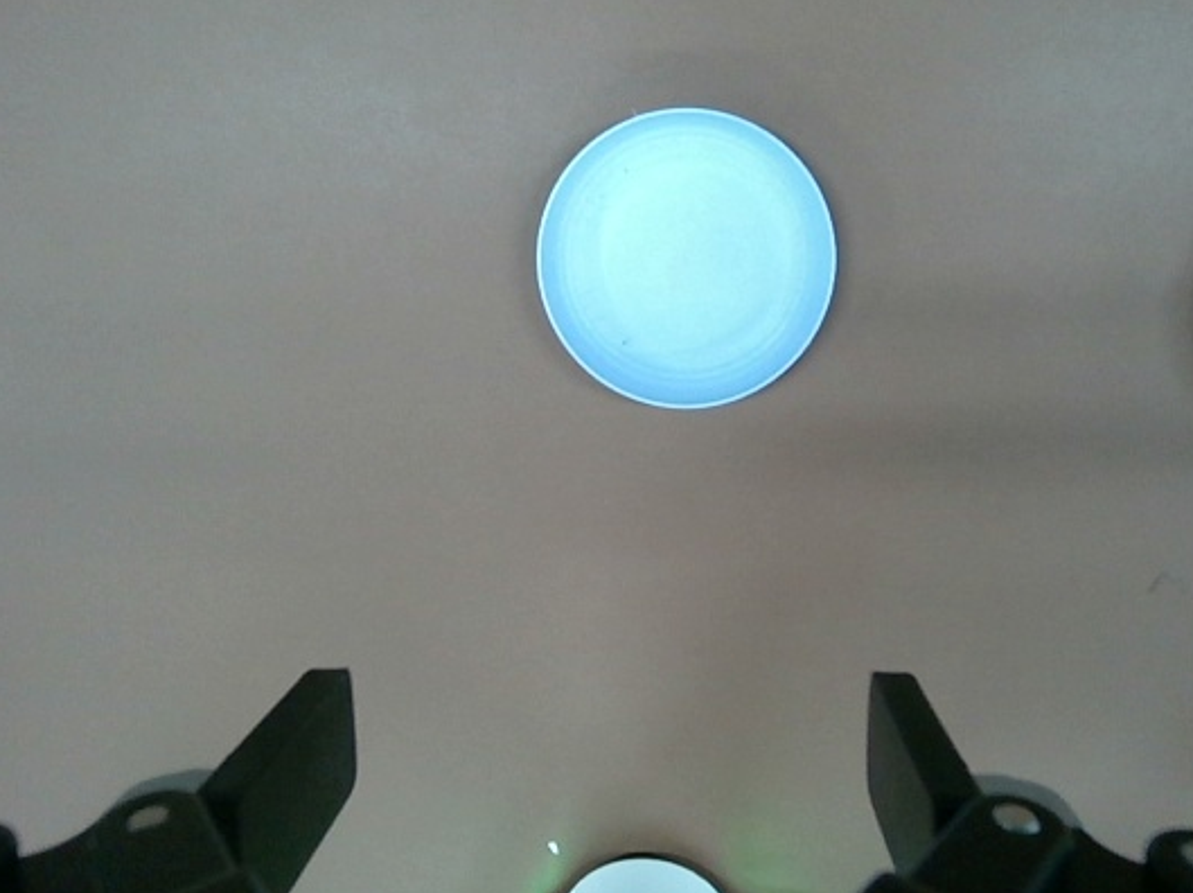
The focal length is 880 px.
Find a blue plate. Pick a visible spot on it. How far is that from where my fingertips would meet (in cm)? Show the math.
Where the fingertips would meet: at (610, 723), depth ~ 16.4 cm
Blue plate: at (686, 235), depth ~ 60.2 cm
Ahead = object depth - fingertip depth = 60.2 - 16.4 = 43.8 cm
Right of the fingertips ~ 2.5 cm
Down from the fingertips ~ -17.0 cm
Straight-line distance = sqrt(ahead**2 + right**2 + down**2) = sqrt(43.8**2 + 2.5**2 + (-17.0)**2) = 47.0 cm
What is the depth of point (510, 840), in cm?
71.8
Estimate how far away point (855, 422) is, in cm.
62.8
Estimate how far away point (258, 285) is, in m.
0.622
